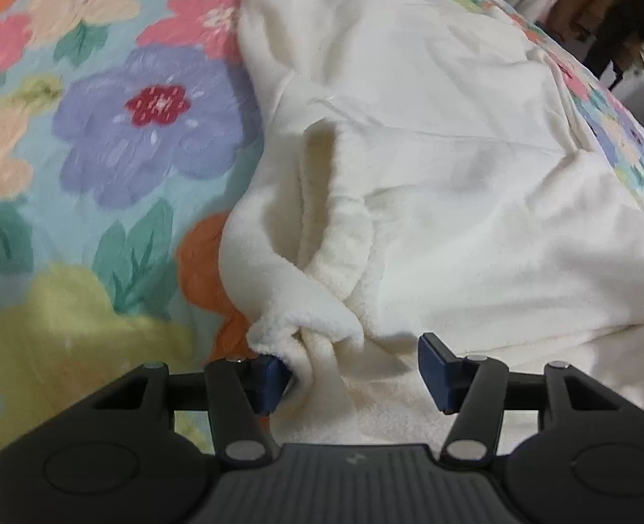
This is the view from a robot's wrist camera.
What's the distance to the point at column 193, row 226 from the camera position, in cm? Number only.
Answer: 21
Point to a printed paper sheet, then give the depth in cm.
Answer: Not in the image
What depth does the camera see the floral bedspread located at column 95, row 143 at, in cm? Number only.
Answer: 21
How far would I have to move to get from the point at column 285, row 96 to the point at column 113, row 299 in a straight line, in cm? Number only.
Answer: 16
